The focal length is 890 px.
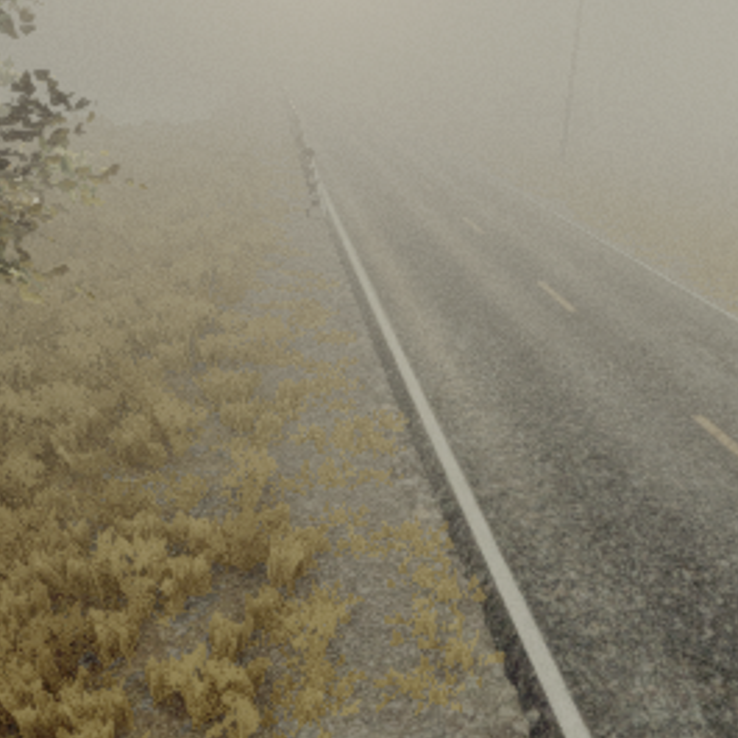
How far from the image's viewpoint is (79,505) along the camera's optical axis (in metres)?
10.0

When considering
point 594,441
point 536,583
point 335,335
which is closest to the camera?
point 536,583

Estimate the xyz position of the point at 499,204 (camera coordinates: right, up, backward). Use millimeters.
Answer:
(4316, 5390, -28556)

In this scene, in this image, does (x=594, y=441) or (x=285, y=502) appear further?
(x=594, y=441)

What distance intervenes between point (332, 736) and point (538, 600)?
2.14 meters

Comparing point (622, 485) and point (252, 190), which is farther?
point (252, 190)

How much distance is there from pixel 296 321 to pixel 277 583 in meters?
8.04

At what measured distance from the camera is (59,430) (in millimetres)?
11022

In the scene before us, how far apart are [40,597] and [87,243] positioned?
13.0m

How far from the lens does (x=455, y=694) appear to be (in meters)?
7.01

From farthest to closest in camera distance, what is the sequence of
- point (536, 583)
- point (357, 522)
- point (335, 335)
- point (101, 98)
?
point (101, 98), point (335, 335), point (357, 522), point (536, 583)

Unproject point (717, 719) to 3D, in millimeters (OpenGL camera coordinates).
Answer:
(2552, -2565, -6368)

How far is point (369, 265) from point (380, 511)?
34.4 ft

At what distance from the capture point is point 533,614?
773 cm

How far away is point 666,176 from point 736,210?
10664 millimetres

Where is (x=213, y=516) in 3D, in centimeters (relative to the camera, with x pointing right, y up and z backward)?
(-144, -143, -967)

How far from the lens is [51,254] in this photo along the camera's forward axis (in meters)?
18.4

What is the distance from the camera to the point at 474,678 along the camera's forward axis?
23.6ft

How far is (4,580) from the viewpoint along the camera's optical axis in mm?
8452

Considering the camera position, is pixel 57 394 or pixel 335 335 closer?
pixel 57 394

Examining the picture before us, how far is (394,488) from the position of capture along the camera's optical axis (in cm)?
1024
